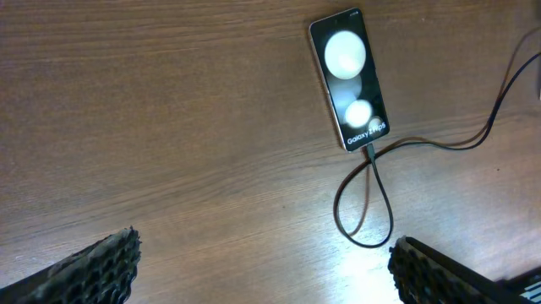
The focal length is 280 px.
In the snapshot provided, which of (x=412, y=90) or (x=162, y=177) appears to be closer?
(x=162, y=177)

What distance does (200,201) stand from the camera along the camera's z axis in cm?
32.2

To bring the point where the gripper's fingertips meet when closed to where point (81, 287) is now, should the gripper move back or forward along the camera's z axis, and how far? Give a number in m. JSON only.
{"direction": "back", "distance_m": 0.029}

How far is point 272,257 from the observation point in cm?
36.4

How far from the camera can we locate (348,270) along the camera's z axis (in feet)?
1.33

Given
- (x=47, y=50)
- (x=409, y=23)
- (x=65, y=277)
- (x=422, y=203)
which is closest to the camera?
(x=65, y=277)

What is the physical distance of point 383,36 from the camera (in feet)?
1.14

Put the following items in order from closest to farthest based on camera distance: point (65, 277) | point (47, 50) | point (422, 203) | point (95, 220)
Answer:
point (65, 277)
point (47, 50)
point (95, 220)
point (422, 203)

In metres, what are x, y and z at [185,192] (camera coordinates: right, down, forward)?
(-0.098, 0.046, 0.315)

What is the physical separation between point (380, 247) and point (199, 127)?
319 mm

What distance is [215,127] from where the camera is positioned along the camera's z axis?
12.20 inches

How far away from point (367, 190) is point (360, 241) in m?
0.08

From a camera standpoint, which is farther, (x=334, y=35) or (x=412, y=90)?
(x=412, y=90)

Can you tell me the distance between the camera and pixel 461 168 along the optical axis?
430mm

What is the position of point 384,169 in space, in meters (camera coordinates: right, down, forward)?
(0.160, 0.024, 0.388)

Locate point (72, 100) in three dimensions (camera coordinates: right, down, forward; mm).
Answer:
(-195, -52, 267)

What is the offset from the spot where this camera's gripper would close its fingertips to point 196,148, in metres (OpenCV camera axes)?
(-0.083, -0.039, 0.214)

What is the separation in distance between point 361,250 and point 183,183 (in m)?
0.27

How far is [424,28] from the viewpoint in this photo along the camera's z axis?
36.2 centimetres

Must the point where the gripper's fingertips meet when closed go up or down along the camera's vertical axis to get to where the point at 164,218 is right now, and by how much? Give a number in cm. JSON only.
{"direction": "down", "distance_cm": 4.2}

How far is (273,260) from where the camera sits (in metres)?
0.37

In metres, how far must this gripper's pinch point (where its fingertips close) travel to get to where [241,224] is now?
0.26

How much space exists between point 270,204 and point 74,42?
26.8 cm

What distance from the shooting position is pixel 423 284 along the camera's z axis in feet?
0.27

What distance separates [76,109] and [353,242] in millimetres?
381

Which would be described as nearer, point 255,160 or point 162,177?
point 162,177

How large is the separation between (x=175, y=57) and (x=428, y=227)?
0.44m
